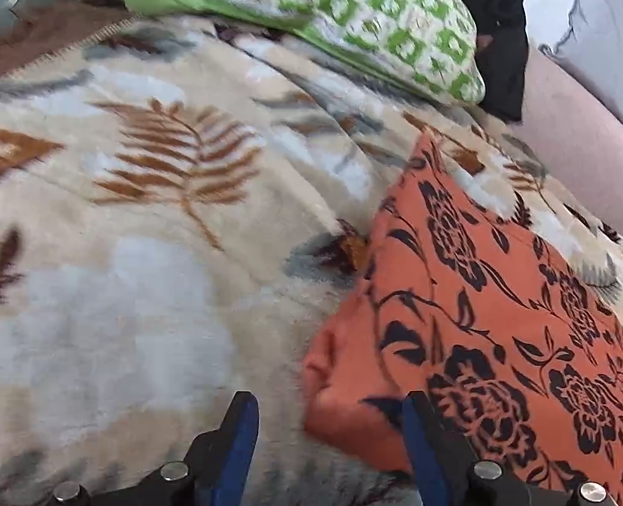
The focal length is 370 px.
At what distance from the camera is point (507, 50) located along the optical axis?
49.0 cm

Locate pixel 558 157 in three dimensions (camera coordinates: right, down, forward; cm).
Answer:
(41.2, -17.8, 51.2)

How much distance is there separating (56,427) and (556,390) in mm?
261

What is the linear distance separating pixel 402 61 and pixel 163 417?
450mm

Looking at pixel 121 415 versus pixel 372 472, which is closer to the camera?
pixel 121 415

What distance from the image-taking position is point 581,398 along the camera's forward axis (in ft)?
0.60

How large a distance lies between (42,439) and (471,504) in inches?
5.75

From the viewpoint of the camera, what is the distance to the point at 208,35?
393mm

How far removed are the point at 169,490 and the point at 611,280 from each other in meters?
0.58

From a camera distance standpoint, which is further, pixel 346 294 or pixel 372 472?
pixel 346 294

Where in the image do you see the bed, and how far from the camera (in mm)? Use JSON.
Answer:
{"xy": [99, 313], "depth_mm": 141}

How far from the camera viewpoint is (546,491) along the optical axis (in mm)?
60

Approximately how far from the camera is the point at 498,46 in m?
0.49

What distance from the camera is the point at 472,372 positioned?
15.6 cm

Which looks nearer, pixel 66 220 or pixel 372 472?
pixel 372 472

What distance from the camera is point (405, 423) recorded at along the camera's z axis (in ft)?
0.33

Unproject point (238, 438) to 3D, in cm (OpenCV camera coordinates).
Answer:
(-2.0, 4.8, 8.6)

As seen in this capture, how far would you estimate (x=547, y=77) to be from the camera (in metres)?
0.49
